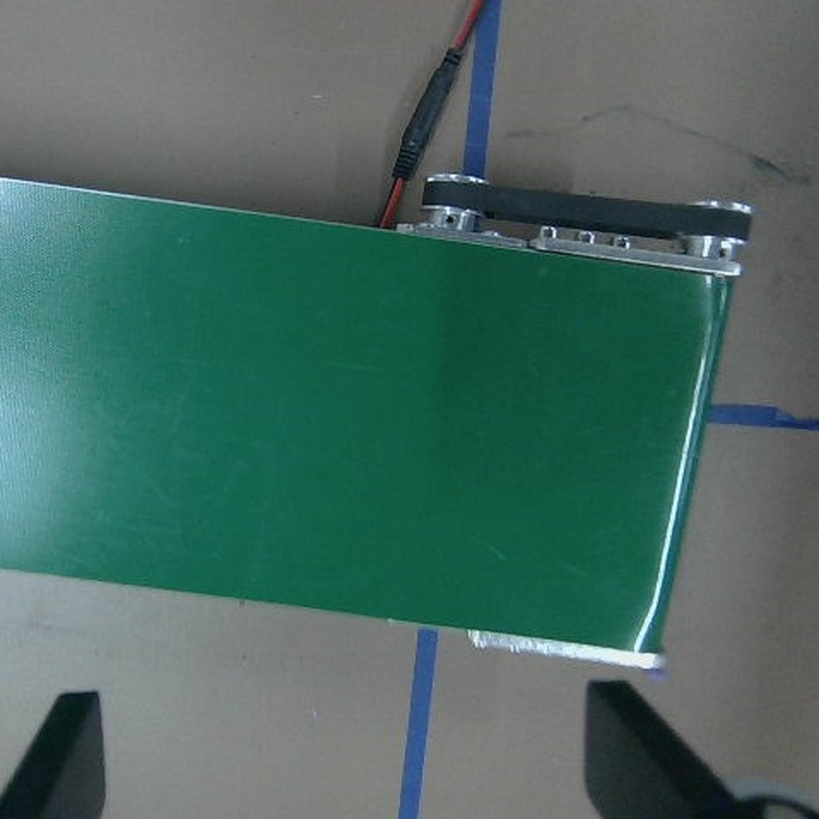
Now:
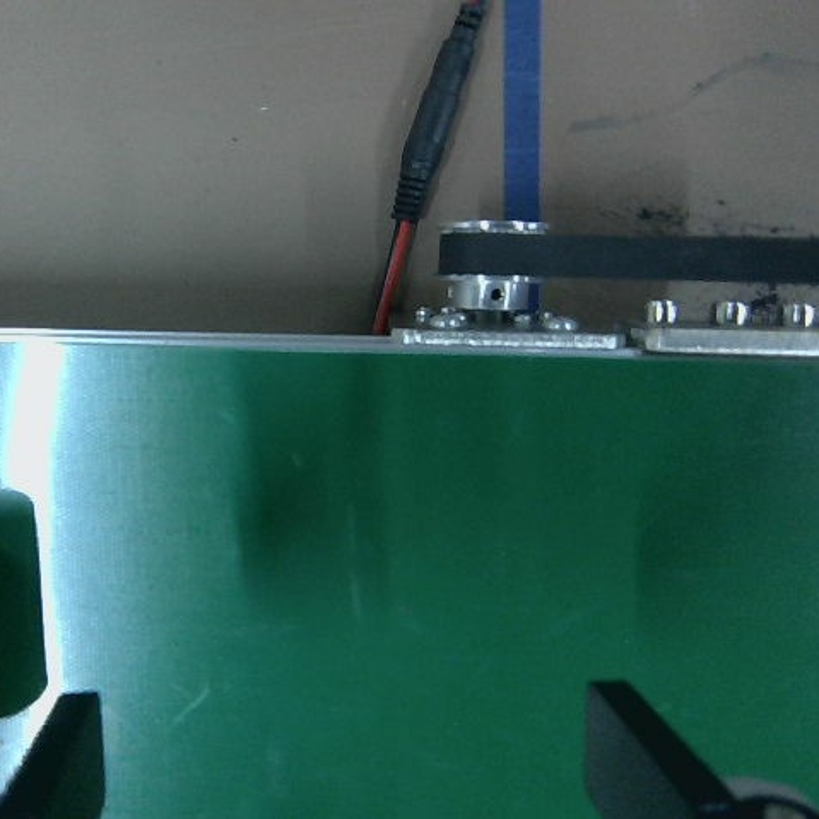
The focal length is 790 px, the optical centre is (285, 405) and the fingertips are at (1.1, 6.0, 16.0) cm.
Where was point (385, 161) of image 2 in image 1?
[391, 140]
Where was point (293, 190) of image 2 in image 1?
[329, 150]
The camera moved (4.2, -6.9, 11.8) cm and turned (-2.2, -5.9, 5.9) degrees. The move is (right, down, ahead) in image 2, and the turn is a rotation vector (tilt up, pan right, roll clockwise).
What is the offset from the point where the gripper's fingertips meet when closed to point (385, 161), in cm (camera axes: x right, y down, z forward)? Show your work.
In image 1: (391, 140)
Lens distortion: small
Corrected for the turn = (391, 140) rotated by (2.2, 5.9, -5.9) degrees = (447, 87)
Disparity in y = 87 - 161 = -74 px
Pixels from centre = 87 - 405 = -318 px
Depth = (focal length * move down - pixels from centre * move ahead) / disparity = (790 * (-6.9) - (-318) * 11.8) / (-74) = (-5451 - (-3752.4)) / (-74) = -1698.6 / (-74) = 23.0 cm
Right of the camera = (x - centre x) * depth / focal length = (385 - 285) * 23.0 / 790 = 2.9 cm
Down from the camera = (y - centre y) * depth / focal length = (161 - 405) * 23.0 / 790 = -7.1 cm
Offset = (right, down, depth) - fingertips = (2.9, -7.1, 23.0) - (1.1, 6.0, 16.0) = (1.8, -13.1, 7.0) cm
Is that point where the fingertips would close? no
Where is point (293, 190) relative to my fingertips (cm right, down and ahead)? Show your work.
In image 1: (329, 150)
Lens distortion: small
Corrected for the turn = (329, 150) rotated by (2.2, 5.9, -5.9) degrees = (384, 106)
Disparity in x = 384 - 293 = 91 px
Pixels from centre = 384 - 285 = 99 px
Depth = (focal length * move right - pixels from centre * move ahead) / disparity = (790 * 4.2 - 99 * 11.8) / 91 = (3318 - 1168.2) / 91 = 2149.8 / 91 = 23.6 cm
Right of the camera = (x - centre x) * depth / focal length = (293 - 285) * 23.6 / 790 = 0.2 cm
Down from the camera = (y - centre y) * depth / focal length = (190 - 405) * 23.6 / 790 = -6.4 cm
Offset = (right, down, depth) - fingertips = (0.2, -6.4, 23.6) - (1.1, 6.0, 16.0) = (-0.9, -12.4, 7.6) cm
Is that point where the fingertips would close? no
